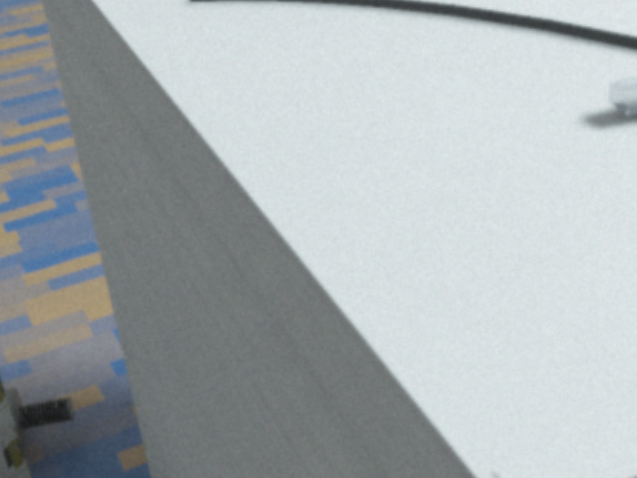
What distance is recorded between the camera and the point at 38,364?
3.172 ft

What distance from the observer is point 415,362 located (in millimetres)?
248

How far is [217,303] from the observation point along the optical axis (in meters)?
0.409

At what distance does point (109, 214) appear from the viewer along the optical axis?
2.051 feet

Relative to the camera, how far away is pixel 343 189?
0.319 m

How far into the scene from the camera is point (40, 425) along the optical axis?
86.9 cm
